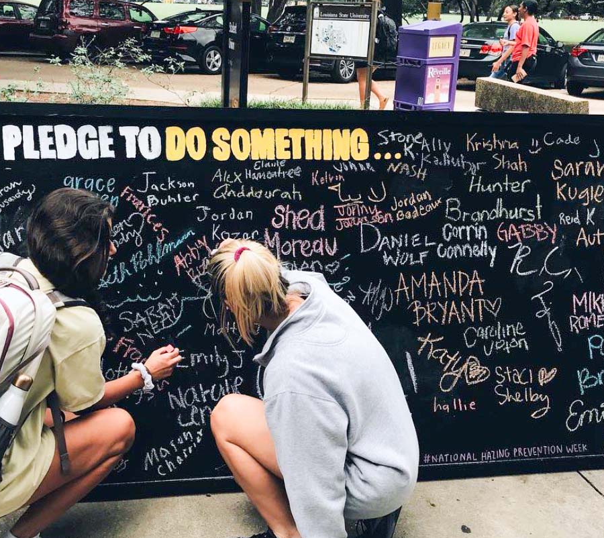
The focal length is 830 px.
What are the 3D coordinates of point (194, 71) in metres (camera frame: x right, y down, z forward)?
(-2.43, -4.50, 18.86)

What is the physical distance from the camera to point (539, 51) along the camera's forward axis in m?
18.7

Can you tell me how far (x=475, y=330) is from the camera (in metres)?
3.54

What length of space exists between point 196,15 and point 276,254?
57.7 feet

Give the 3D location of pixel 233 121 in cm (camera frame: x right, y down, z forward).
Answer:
(-27, -57, 323)

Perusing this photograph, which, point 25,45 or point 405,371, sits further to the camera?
point 25,45

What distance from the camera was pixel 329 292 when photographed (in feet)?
9.30

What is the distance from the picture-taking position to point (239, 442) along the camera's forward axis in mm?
2906

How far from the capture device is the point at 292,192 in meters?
3.34

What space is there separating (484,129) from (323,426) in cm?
157

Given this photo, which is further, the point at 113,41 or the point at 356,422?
the point at 113,41

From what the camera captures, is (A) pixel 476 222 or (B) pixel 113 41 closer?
(A) pixel 476 222

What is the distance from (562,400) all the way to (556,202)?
873mm

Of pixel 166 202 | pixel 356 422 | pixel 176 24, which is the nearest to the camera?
pixel 356 422

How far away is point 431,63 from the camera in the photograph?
979cm

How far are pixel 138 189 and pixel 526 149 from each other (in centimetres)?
163

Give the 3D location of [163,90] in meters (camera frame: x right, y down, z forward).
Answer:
(-2.45, -3.17, 14.68)

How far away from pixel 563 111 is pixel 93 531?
7359 mm

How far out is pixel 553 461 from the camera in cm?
366

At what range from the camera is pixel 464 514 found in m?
3.38

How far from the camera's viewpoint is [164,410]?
331 centimetres

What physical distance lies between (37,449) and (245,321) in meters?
0.78

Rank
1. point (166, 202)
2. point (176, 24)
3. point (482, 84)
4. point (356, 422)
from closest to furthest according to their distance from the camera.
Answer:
point (356, 422), point (166, 202), point (482, 84), point (176, 24)
